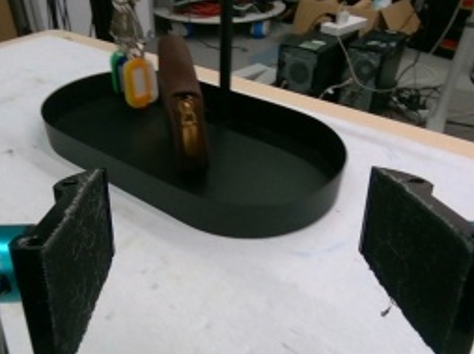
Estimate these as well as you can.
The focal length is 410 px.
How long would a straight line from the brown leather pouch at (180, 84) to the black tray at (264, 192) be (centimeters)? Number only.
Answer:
10.4
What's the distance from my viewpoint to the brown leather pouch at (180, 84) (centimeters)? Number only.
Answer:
28.6
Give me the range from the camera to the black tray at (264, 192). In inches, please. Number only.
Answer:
12.6
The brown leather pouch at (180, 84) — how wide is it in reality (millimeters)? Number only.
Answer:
27
